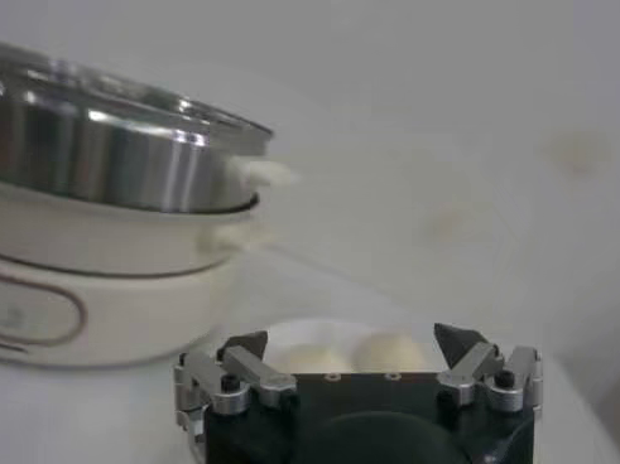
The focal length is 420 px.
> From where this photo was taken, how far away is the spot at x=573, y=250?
Around 23.9 inches.
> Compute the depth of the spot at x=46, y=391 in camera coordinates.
Around 11.3 inches.
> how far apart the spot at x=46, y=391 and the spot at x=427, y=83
Around 23.9 inches.
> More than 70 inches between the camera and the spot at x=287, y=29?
No.
